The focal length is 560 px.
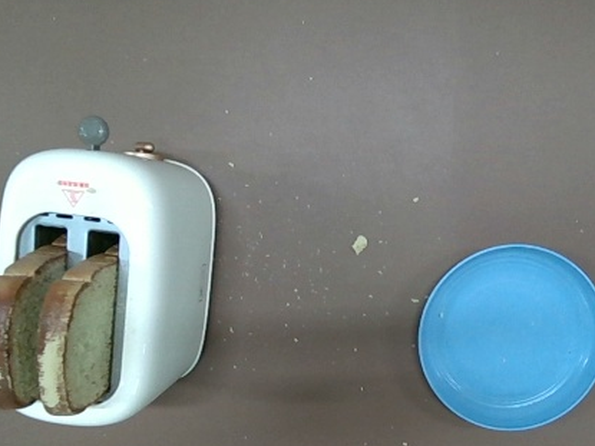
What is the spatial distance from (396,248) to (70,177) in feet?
1.027

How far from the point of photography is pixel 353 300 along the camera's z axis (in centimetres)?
59.1

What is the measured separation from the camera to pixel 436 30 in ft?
1.873

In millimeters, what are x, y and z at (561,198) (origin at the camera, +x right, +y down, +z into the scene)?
(278, -26, 560)

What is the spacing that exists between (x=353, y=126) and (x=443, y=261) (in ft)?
0.560

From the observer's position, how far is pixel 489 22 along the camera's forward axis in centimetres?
56.4

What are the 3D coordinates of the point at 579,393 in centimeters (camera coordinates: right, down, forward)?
(29.7, 17.9, 54.3)

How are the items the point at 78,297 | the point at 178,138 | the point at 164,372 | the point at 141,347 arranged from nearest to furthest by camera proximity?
the point at 78,297
the point at 141,347
the point at 164,372
the point at 178,138

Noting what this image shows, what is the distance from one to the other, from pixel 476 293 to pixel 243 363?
10.38 inches

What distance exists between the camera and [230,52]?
59.7 cm

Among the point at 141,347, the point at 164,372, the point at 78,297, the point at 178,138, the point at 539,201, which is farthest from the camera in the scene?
the point at 178,138

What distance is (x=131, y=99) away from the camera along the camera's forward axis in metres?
0.611

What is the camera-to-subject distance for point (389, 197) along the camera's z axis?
582mm

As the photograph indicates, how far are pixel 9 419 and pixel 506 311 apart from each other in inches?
22.08

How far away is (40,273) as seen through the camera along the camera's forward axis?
1.389ft

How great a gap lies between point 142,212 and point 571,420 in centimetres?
48.9

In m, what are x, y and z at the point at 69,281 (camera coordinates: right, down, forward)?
(-0.153, 0.041, 0.395)

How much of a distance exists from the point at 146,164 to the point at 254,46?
19.4 centimetres

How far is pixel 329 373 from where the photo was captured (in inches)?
23.49

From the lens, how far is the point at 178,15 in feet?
1.976

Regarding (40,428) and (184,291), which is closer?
(184,291)

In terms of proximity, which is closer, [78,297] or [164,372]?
[78,297]

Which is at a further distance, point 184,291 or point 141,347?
point 184,291
